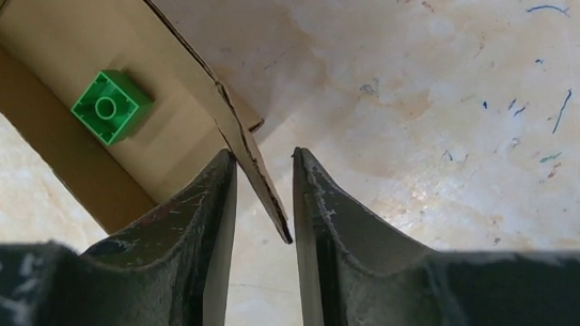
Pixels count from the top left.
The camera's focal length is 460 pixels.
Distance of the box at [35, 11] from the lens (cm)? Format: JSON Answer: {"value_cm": 29.6}
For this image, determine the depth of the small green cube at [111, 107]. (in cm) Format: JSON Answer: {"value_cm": 27.6}
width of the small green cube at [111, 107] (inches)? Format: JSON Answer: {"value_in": 1.4}
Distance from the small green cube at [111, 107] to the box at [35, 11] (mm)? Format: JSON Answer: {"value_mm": 86}
